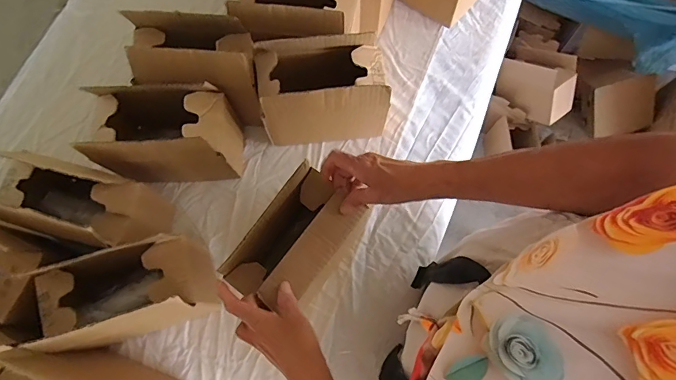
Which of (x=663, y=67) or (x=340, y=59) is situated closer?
(x=340, y=59)

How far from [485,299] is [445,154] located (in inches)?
18.06

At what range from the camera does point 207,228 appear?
0.645 m

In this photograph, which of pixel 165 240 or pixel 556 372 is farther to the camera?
pixel 165 240

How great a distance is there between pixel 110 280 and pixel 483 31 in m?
0.756

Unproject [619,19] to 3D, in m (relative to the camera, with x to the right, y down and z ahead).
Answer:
(0.863, -0.522, 1.252)

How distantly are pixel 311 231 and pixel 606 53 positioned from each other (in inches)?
57.86

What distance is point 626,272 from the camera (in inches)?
7.76

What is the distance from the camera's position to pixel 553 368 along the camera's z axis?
21.2 cm

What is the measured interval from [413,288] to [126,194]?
416 mm

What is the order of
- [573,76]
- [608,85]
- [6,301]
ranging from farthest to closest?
[608,85] → [573,76] → [6,301]

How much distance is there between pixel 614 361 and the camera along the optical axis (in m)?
0.185

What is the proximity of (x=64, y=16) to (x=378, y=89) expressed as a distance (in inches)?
25.92

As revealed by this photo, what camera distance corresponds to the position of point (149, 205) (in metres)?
0.559

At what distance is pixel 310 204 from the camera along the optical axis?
21.30 inches

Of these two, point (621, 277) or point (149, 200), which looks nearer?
point (621, 277)

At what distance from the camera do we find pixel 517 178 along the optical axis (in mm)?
388

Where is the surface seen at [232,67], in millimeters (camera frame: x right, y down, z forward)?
(-142, -166, 551)

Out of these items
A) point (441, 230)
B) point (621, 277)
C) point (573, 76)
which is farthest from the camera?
point (573, 76)

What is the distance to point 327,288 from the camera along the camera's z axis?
1.996ft

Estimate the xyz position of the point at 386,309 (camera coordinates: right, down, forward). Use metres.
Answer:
(0.071, 0.177, 0.605)

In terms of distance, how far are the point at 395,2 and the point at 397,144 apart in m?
0.292

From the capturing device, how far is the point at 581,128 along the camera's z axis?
5.001ft
